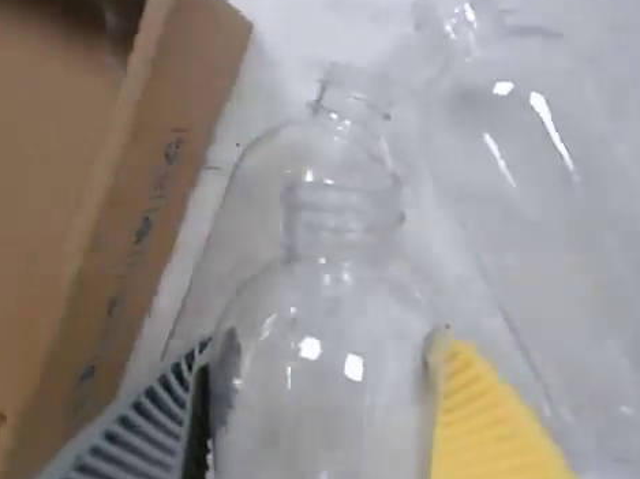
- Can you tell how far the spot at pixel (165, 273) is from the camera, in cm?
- The z-distance from the camera to the spot at pixel (165, 273) is 20.5 cm.
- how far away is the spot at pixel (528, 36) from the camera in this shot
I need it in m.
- The camera sees the spot at pixel (528, 36) at a depth of 0.165 m.
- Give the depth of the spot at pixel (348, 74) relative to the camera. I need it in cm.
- Looking through the camera, the spot at pixel (348, 74) is about 18.0 cm away.
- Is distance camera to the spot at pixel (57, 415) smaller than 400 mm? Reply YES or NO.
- YES
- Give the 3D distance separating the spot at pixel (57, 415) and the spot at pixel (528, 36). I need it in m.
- Going straight from the spot at pixel (57, 415) to the spot at pixel (528, 36) covers 0.165 m.
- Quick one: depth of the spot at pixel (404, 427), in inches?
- The distance from the camera to the spot at pixel (404, 427) is 4.9 in.
